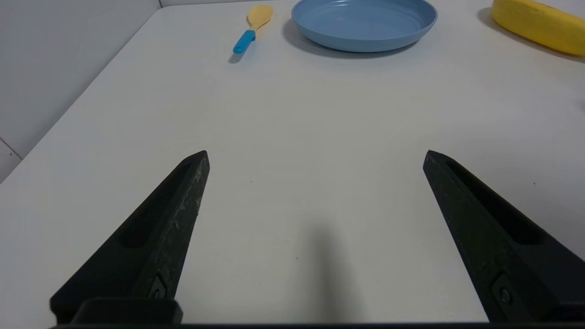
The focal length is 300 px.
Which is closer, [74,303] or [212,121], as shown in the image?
[74,303]

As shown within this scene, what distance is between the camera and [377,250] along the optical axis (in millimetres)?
187

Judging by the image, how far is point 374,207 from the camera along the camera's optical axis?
0.21 meters

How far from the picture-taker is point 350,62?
1.178ft

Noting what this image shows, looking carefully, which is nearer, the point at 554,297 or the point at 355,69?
the point at 554,297

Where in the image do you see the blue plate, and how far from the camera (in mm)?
(364, 23), 436 mm

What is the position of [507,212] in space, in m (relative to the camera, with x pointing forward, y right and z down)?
(0.085, 0.063, 0.013)

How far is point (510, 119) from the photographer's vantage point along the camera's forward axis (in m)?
0.27

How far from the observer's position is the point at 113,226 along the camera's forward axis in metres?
0.21

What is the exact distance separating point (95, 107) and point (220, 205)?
21.1cm

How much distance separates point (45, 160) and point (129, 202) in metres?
0.11

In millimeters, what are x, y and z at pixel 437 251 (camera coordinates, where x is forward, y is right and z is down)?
(184, 91, 53)

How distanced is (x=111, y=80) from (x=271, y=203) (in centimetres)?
28.2

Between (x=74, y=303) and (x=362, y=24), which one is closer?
(x=74, y=303)

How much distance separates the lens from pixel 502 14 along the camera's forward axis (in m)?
0.41

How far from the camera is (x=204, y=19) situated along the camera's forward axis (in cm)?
48.2

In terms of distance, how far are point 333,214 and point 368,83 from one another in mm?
180

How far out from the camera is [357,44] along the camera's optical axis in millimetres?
349
